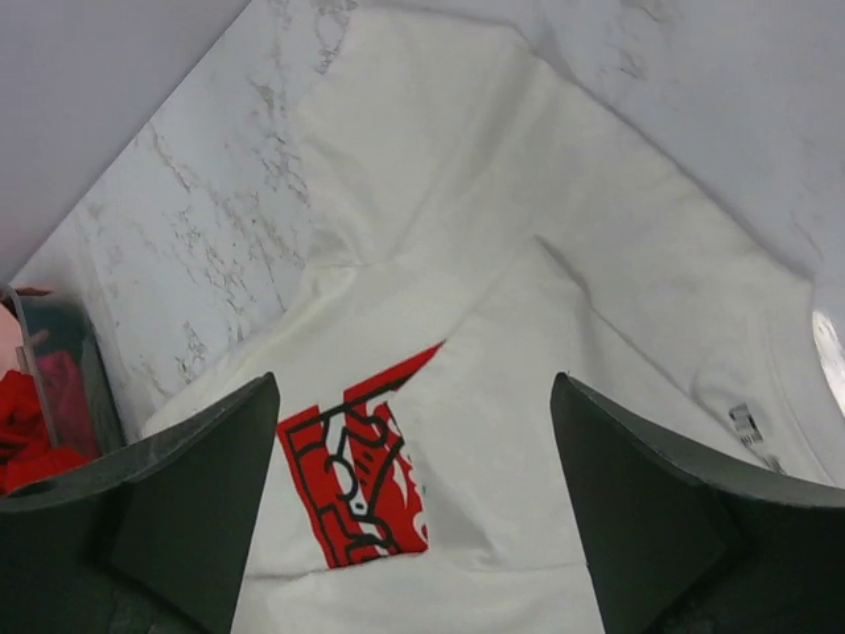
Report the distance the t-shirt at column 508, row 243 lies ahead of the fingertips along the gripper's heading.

186 millimetres

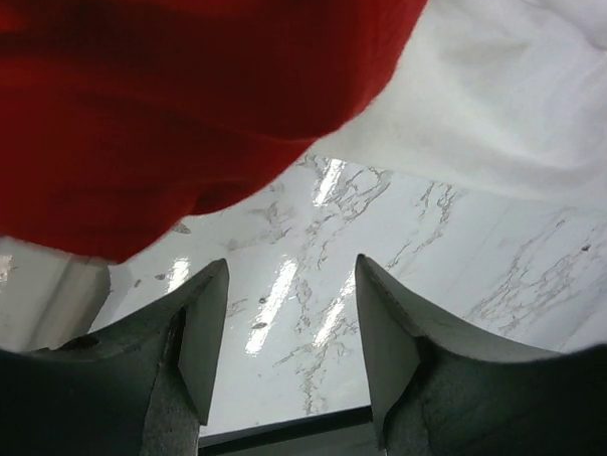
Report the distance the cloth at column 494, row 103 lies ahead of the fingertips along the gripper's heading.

114 millimetres

